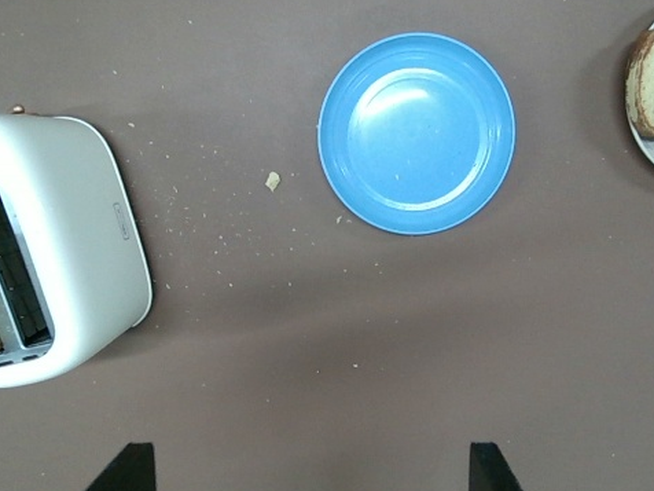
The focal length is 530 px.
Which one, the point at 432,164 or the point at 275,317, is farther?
the point at 275,317

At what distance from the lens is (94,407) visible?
62.7cm

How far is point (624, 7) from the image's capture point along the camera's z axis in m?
0.526

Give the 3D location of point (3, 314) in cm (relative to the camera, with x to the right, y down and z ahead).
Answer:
(-26.4, 5.6, 44.2)

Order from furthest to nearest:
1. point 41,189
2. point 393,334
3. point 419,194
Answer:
point 393,334 > point 419,194 > point 41,189

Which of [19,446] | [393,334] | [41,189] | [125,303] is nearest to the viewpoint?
[41,189]

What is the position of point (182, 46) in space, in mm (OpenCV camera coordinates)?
(-148, -203, 550)

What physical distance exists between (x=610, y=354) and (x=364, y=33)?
44.6 cm

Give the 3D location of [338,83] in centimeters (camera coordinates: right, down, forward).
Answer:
(1.2, -16.1, 52.9)

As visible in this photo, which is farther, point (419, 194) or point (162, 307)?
point (162, 307)

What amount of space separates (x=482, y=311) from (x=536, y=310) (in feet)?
0.198

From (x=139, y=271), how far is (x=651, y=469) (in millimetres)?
634

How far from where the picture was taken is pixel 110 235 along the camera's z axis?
512mm

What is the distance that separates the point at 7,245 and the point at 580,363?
0.592m

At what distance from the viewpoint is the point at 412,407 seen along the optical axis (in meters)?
0.612

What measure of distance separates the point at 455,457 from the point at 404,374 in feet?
0.401

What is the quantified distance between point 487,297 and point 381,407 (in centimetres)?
17.6

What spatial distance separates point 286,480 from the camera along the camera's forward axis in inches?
25.01

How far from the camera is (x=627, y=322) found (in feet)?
1.915

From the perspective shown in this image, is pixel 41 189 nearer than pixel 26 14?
Yes

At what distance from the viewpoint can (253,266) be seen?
1.932 ft

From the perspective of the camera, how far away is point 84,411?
24.75 inches

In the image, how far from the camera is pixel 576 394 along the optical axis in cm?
60.1
